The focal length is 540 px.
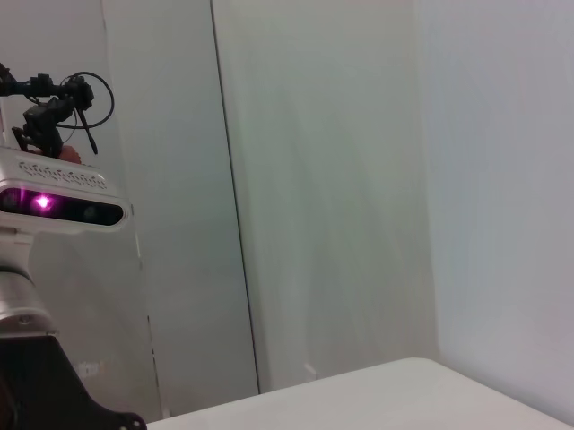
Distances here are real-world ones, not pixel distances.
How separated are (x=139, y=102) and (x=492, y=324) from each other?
1.37 m

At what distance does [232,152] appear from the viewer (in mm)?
1776

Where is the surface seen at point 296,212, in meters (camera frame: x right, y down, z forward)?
(0.008, -0.011, 1.430)

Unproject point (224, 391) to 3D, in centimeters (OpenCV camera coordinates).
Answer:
(-23.6, 60.0, 187.6)

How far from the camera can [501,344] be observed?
633mm

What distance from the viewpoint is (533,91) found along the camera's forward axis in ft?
1.77

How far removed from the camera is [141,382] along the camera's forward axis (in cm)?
179.3

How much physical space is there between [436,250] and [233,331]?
126.5 centimetres

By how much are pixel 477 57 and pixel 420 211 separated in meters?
0.41

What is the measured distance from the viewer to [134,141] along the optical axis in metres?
1.71

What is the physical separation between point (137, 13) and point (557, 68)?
1.48 m

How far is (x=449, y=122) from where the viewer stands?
65.2cm

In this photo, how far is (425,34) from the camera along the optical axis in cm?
66.9

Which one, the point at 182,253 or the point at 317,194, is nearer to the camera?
the point at 317,194

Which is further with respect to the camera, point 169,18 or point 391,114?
point 169,18

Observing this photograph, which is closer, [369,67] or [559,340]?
[559,340]

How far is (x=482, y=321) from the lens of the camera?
0.66 meters
